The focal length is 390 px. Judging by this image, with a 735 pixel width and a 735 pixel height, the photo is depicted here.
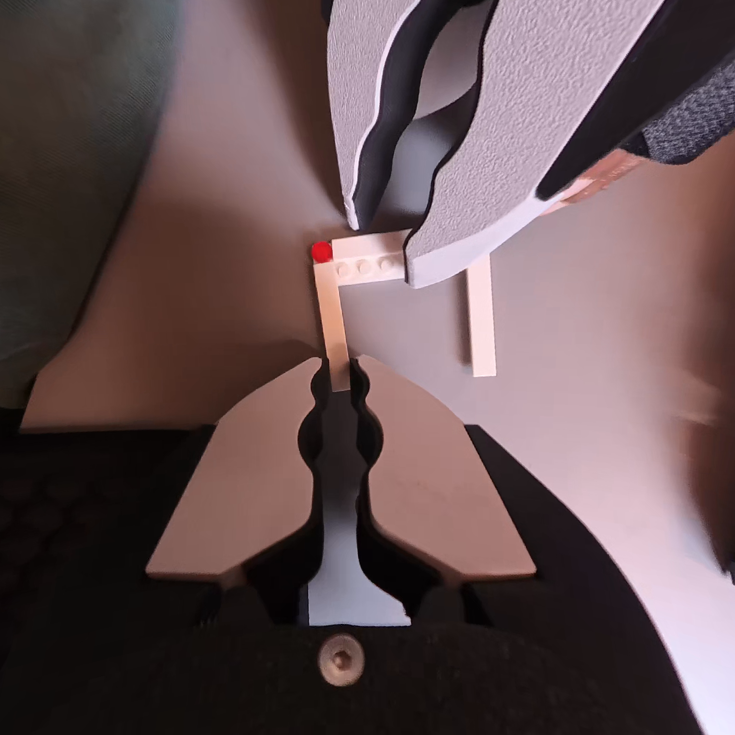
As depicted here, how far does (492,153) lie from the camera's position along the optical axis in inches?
3.62

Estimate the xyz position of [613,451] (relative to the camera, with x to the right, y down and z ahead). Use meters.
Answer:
(0.087, 0.030, 0.143)

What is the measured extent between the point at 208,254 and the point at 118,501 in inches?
4.02

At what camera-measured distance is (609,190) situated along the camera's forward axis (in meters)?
0.147

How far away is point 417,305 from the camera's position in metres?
0.151

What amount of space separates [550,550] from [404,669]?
34 millimetres

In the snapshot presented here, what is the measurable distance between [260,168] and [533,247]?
110 millimetres

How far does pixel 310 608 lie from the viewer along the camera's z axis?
148 mm

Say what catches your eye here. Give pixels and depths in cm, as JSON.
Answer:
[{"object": "long smooth white strip", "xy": [332, 319], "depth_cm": 14.7}, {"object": "studded plate", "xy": [367, 267], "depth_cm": 14.9}]

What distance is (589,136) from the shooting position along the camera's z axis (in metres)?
0.079

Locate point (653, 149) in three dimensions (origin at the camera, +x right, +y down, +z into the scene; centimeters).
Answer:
(6.3, -4.8, 9.4)

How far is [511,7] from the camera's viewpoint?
0.255ft

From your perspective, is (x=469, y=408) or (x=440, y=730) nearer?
(x=440, y=730)

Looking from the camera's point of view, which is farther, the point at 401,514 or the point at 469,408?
the point at 469,408

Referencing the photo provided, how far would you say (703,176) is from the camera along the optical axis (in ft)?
0.477

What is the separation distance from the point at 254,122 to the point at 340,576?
0.605ft

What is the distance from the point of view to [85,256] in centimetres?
14.9

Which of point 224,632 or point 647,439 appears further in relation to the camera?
point 647,439
